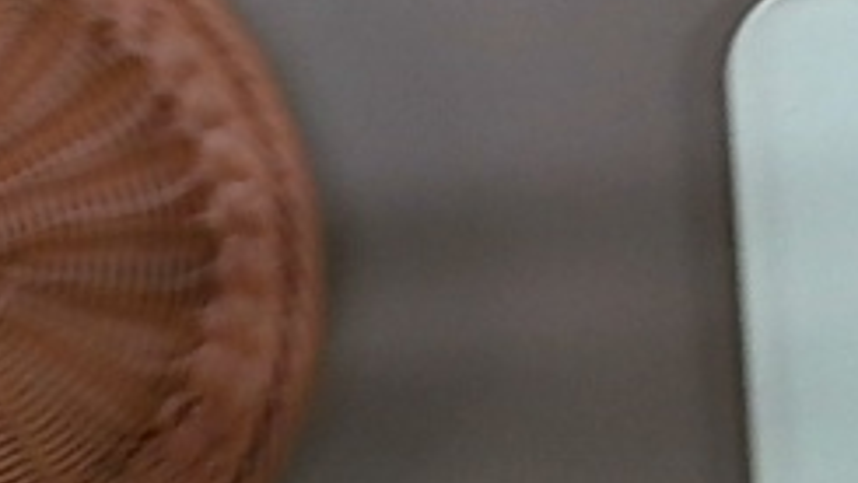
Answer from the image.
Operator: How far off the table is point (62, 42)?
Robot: 0.6 in
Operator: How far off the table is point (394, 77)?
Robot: 0.0 in
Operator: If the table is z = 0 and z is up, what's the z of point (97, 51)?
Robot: 0.6 in
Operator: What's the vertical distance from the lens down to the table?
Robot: 19.1 in
